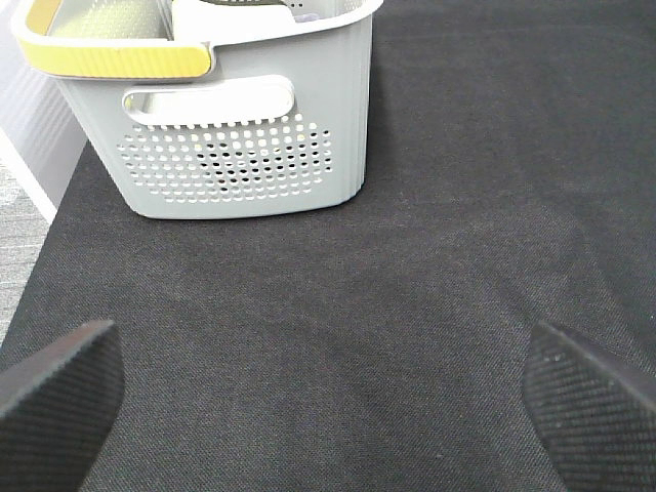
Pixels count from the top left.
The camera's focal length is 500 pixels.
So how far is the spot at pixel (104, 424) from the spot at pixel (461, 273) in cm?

Estimated: 34.3 centimeters.

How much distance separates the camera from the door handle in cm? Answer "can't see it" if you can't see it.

can't see it

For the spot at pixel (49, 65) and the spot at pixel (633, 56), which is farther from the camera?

The spot at pixel (633, 56), it's more distant.

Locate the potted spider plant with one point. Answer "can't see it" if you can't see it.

can't see it

